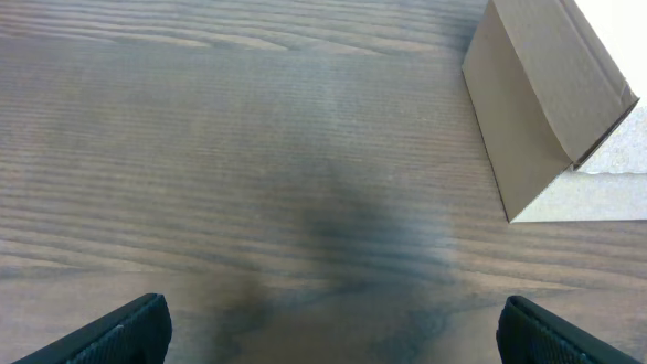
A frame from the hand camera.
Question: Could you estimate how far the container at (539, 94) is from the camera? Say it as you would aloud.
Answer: seventeen centimetres

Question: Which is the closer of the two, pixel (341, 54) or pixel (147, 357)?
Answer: pixel (147, 357)

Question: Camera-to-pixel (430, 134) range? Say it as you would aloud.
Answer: twenty-four centimetres

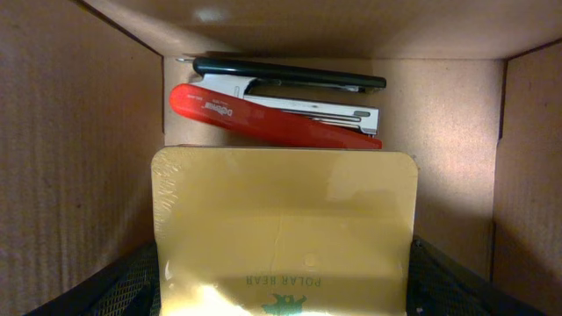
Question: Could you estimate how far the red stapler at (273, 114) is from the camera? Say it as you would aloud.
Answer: fourteen centimetres

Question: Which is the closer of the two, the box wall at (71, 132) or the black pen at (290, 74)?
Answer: the box wall

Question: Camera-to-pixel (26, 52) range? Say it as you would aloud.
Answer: seven centimetres

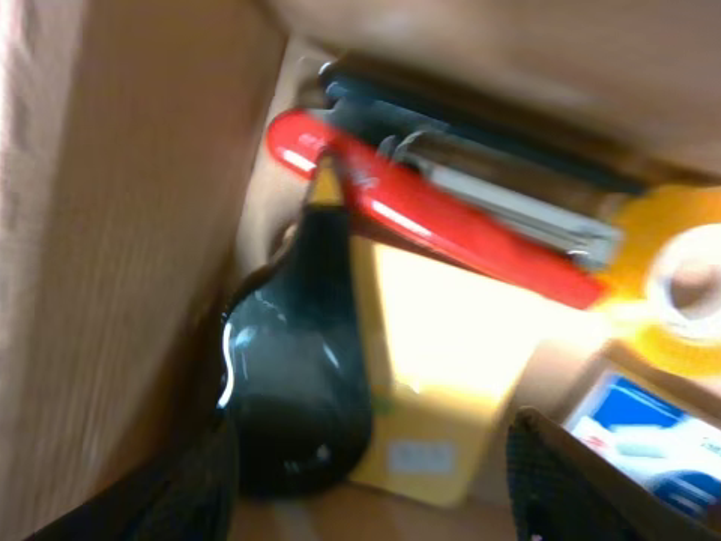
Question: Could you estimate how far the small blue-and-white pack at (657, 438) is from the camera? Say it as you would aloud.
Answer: fifteen centimetres

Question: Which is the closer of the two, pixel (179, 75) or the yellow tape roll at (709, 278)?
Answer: pixel (179, 75)

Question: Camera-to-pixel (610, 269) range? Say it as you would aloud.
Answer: fourteen centimetres

